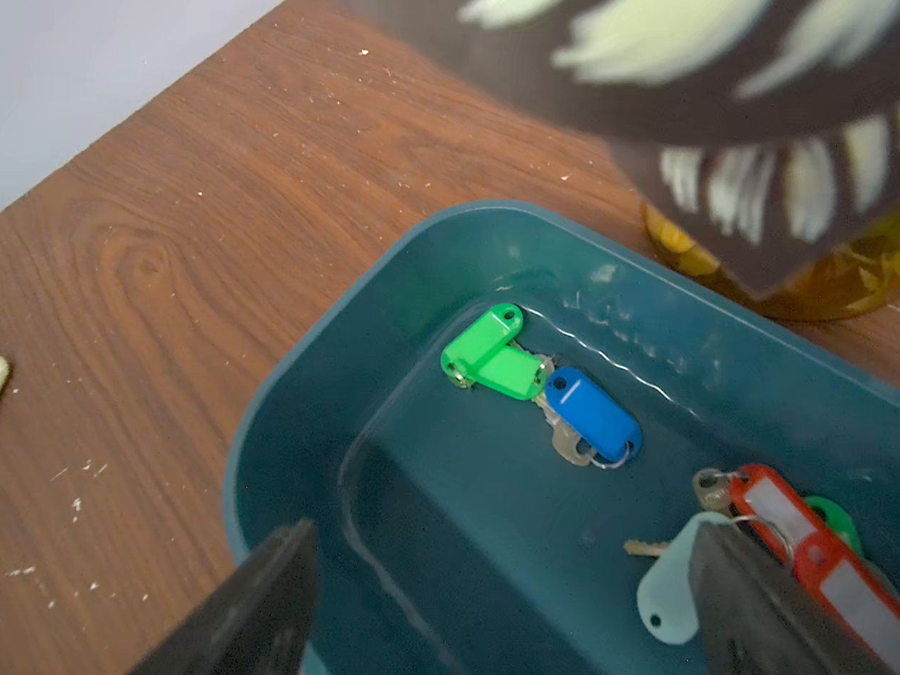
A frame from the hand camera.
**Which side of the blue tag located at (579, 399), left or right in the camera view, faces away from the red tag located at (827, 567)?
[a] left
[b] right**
a

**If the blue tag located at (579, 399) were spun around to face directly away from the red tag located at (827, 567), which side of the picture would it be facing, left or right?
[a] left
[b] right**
a

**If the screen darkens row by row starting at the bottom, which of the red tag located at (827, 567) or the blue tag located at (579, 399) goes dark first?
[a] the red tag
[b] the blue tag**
a

